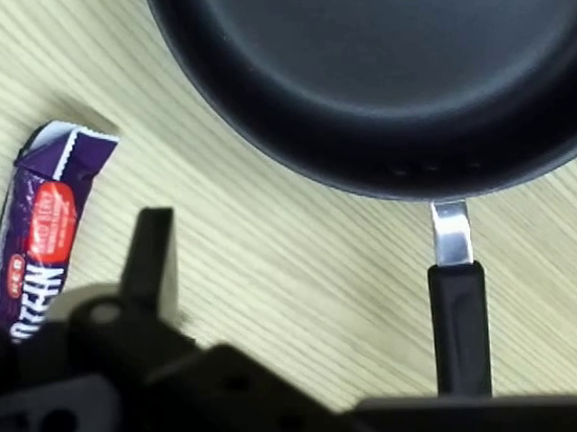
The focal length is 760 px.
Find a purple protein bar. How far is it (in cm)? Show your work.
Location: (66, 152)
Endpoints: (1, 214), (73, 241)
Apparent size = √((73 − 1)² + (241 − 214)²) = 77 px
Real size ≈ 3.5 cm
Depth = focal length × real size / apparent size = 760 × 3.5 / 77 = 34.5 cm
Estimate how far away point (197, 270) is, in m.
0.40
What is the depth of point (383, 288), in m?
0.42
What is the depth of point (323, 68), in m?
0.38
